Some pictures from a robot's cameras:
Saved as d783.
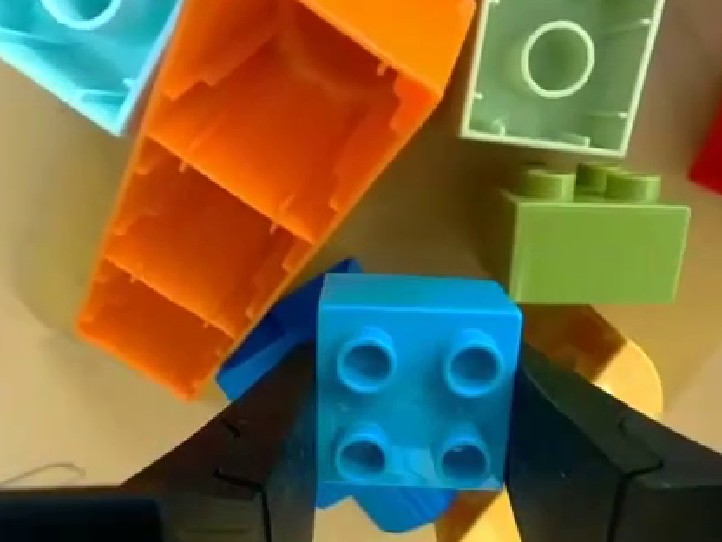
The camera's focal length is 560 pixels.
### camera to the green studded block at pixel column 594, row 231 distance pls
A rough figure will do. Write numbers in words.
one hundred five millimetres

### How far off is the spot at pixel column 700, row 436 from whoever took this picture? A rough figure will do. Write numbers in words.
one hundred fifty-two millimetres

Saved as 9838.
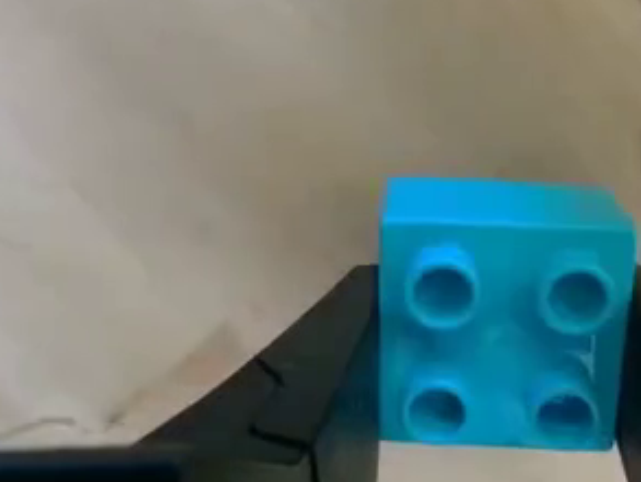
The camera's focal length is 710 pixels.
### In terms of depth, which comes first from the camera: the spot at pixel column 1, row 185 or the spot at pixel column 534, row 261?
the spot at pixel column 534, row 261

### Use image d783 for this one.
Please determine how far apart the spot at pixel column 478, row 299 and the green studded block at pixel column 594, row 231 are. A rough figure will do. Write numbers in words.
thirty millimetres

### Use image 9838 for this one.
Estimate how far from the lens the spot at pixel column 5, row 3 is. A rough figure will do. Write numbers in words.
one hundred twenty-three millimetres

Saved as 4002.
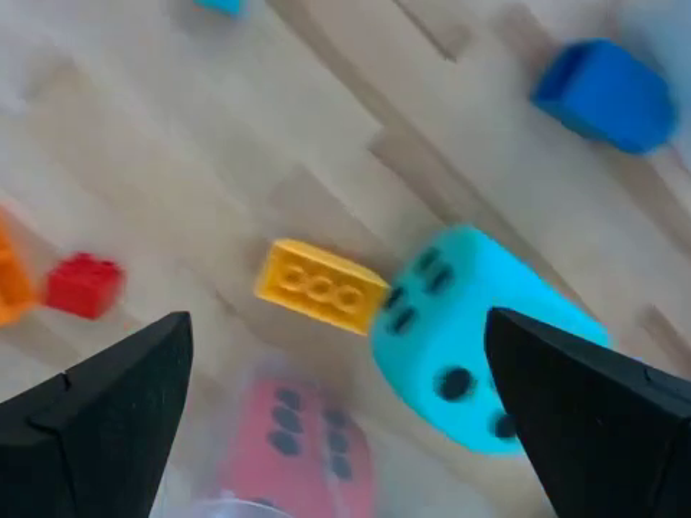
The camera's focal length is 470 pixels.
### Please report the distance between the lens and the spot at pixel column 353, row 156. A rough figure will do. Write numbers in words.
two hundred fifty-one millimetres

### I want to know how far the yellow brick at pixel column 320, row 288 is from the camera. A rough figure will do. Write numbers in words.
two hundred fifty-three millimetres

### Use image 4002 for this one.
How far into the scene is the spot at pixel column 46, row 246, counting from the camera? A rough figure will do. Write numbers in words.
two hundred fifty-four millimetres

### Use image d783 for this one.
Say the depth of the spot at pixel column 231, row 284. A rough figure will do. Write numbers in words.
one hundred eight millimetres

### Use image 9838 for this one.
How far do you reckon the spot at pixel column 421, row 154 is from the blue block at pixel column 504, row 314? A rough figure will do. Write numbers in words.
forty millimetres

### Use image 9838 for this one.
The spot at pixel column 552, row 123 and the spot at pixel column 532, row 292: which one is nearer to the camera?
the spot at pixel column 532, row 292

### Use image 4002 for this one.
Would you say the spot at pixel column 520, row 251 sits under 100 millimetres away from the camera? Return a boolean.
false

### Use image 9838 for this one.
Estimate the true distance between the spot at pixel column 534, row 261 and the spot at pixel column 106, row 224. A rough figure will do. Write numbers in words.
eighty millimetres

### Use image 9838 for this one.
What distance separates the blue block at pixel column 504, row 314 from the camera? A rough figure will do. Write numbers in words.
eighty-four millimetres

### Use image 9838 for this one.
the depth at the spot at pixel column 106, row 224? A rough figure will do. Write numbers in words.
one hundred thirty-three millimetres

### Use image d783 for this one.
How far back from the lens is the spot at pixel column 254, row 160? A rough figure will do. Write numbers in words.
ninety-one millimetres

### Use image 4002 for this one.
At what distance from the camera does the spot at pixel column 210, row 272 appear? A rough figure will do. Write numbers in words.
two hundred sixty-six millimetres

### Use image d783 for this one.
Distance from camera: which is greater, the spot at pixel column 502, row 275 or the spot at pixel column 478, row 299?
the spot at pixel column 502, row 275

